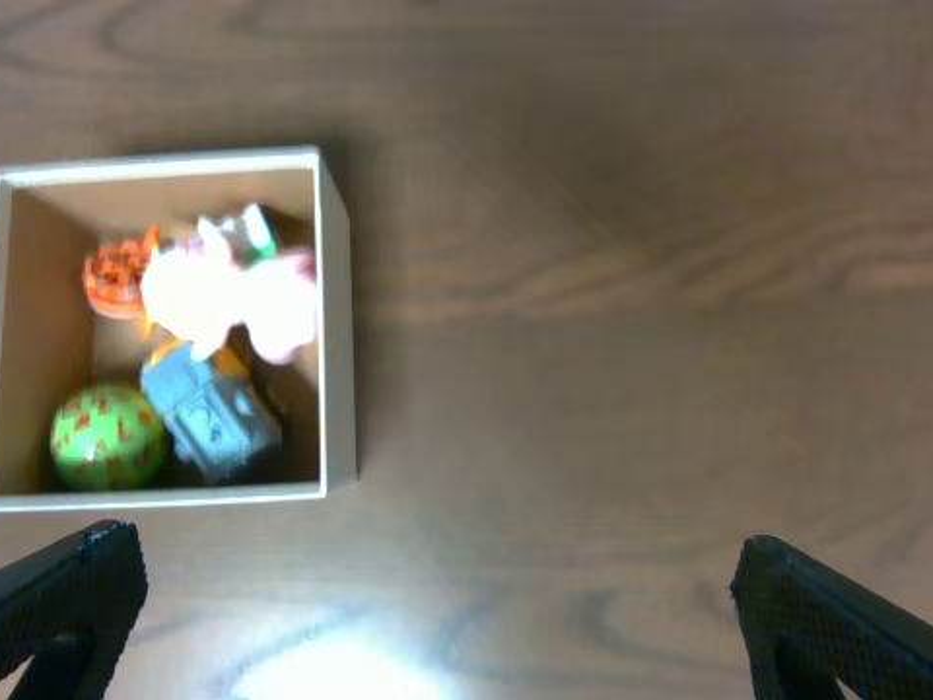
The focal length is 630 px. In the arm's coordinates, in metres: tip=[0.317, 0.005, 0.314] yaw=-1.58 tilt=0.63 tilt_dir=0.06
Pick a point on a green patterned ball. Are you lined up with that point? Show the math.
Green patterned ball: at (109, 436)
Going straight down, the gripper lands at: (458, 499)
Error right in the picture ≈ -0.204 m
Error up in the picture ≈ 0.034 m
Picture right, in the arm's axes = (cos(yaw), sin(yaw)) = (cos(-1.58), sin(-1.58)) = (-0.009, -1.000)
Picture up, in the arm's axes = (-sin(yaw), cos(yaw)) = (1.000, -0.009)
Move = error right × picture right + error up × picture up = -0.204 × (-0.009, -1.000) + 0.034 × (1.000, -0.009) = (0.036, 0.204) m
Target = tip + move = (0.317, 0.005) + (0.036, 0.204) = (0.353, 0.209) m
Length of the move = √(0.036² + 0.204²) = 0.207 m
Lined up (within 0.02 m)? 0.207 ≥ 0.02, so no
